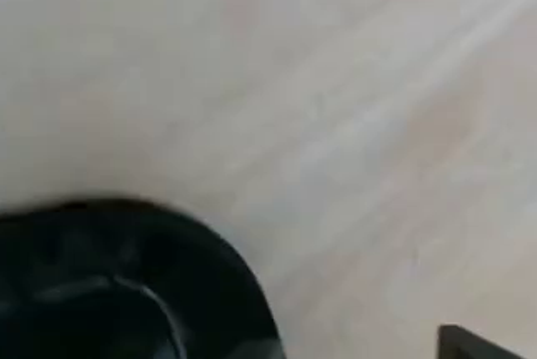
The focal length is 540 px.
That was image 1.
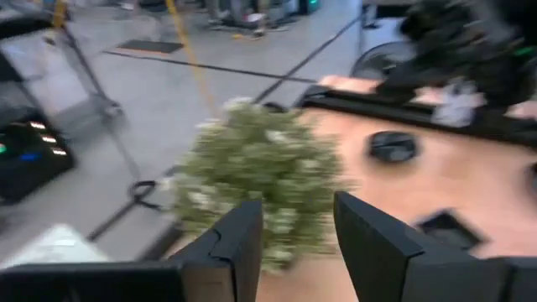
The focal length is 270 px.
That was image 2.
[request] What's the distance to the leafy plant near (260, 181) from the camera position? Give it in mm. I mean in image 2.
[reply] approx. 224 mm
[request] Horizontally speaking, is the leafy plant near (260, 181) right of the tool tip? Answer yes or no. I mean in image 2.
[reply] no
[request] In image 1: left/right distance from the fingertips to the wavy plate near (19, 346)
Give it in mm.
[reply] 70 mm left
